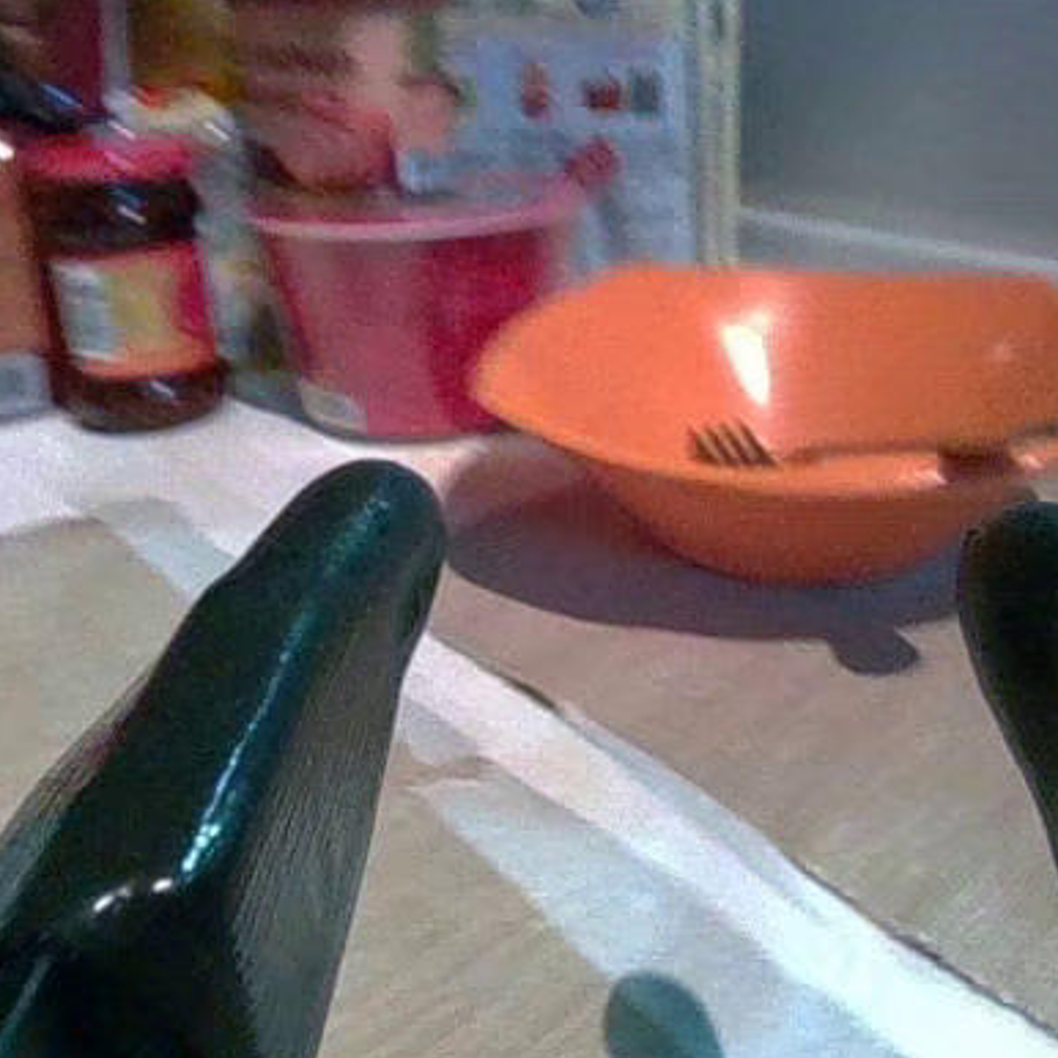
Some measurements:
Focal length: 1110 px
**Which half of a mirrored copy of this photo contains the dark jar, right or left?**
right

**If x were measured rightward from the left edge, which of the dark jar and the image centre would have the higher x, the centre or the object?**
the centre

